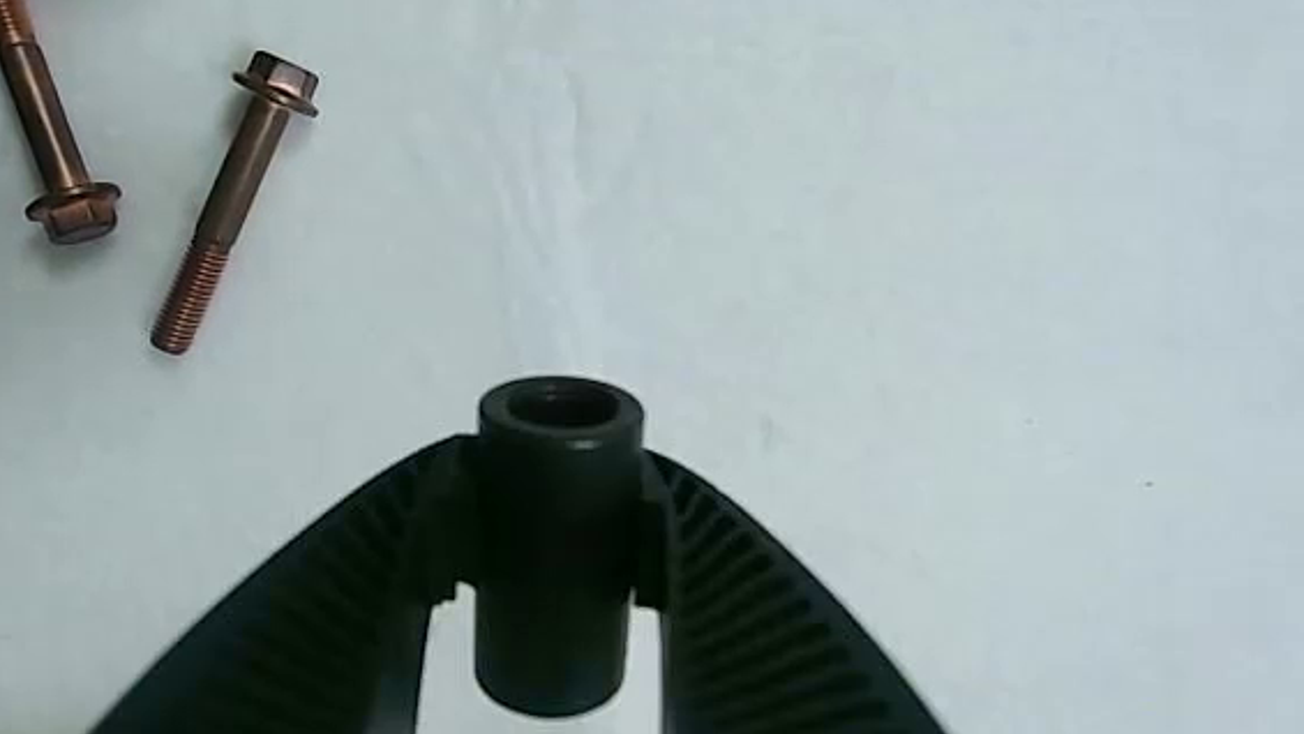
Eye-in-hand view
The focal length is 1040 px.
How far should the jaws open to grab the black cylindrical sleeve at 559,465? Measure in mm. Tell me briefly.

The true width of the black cylindrical sleeve at 559,465 is 19 mm.

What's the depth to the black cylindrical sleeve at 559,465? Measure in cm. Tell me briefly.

The black cylindrical sleeve at 559,465 appears at a camera distance of 12.3 cm.

